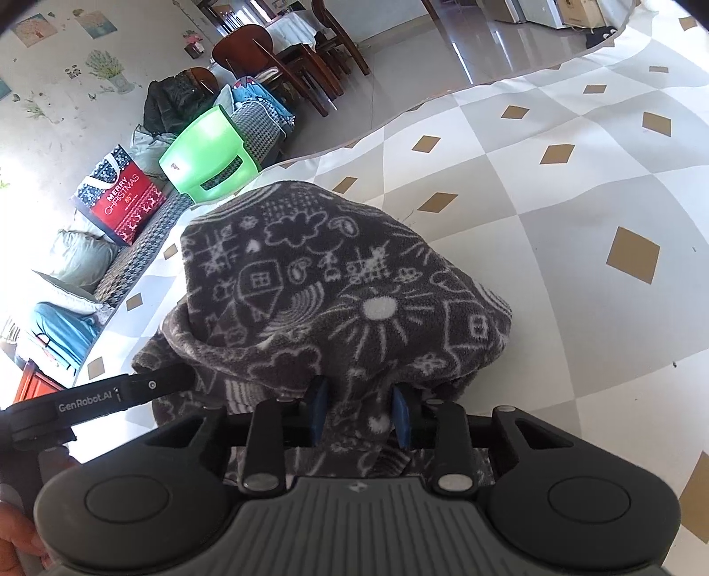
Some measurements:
please estimate depth for the table cover at (554, 265)
Answer in a sentence.
The camera is 23.1 centimetres from the table cover at (554, 265).
Of the two, pixel (462, 449) and pixel (573, 68), which is closest to the camera? Answer in a sentence.
Pixel (462, 449) sits closer.
Depth estimate for pixel (333, 84), please. Tell me briefly.
197.7 centimetres.
Under 290 centimetres from the camera, pixel (138, 136)?
yes
Pixel (248, 565) is how far from the camera? Tell me briefly.
Close to 3.6 centimetres.
Compute the depth of pixel (509, 111) in camera coordinates. Tell me briefly.
44.2 centimetres, roughly.
How far away from the viewer does pixel (548, 205) sit? Tell me briefly.
Approximately 27.3 centimetres.
